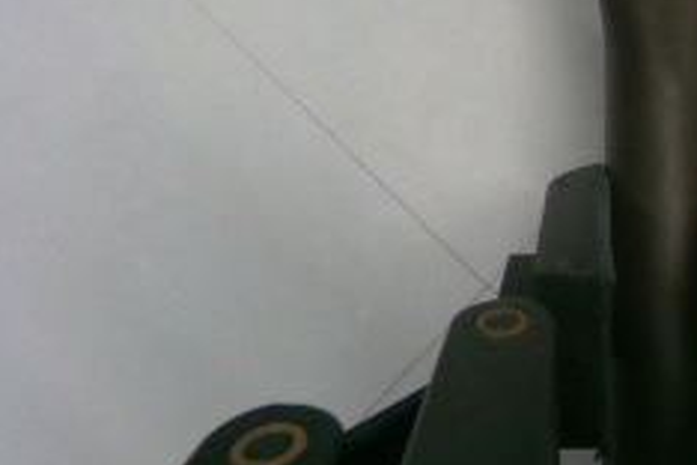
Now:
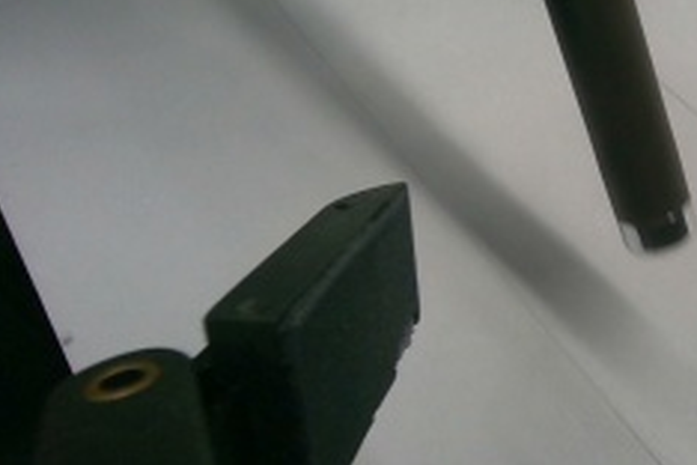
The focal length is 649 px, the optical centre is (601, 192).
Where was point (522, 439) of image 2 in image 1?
[242, 217]
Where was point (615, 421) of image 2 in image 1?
[362, 179]
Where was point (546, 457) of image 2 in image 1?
[274, 235]
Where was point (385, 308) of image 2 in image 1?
on the gripper
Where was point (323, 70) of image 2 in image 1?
out of view
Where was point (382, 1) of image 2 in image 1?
out of view
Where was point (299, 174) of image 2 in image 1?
out of view
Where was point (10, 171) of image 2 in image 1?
out of view
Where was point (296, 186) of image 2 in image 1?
out of view
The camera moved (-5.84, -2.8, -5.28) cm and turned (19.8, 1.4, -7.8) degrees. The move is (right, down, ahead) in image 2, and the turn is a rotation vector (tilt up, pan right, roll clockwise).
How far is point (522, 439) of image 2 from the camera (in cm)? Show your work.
Match in image 1: (242, 217)
Lens distortion: small
With the camera's turn undone = (242, 217) rotated by (-19.8, -1.4, 7.8) degrees = (181, 399)
Shift in x = 181 - 522 = -341 px
Pixels from centre = 181 - 601 = -420 px
Depth = (focal length × move right - pixels from centre × move ahead) / shift = (649 × (-5.84) - (-420) × (-5.28)) / (-341) = (-3790.16 - 2217.6) / (-341) = -6007.76 / (-341) = 17.6 cm
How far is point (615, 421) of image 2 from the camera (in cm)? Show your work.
Match in image 1: (362, 179)
Lens distortion: small
With the camera's turn undone = (362, 179) rotated by (-19.8, -1.4, 7.8) degrees = (321, 375)
Shift in x = 321 - 615 = -294 px
Pixels from centre = 321 - 601 = -280 px
Depth = (focal length × move right - pixels from centre × move ahead) / shift = (649 × (-5.84) - (-280) × (-5.28)) / (-294) = (-3790.16 - 1478.4) / (-294) = -5268.56 / (-294) = 17.9 cm
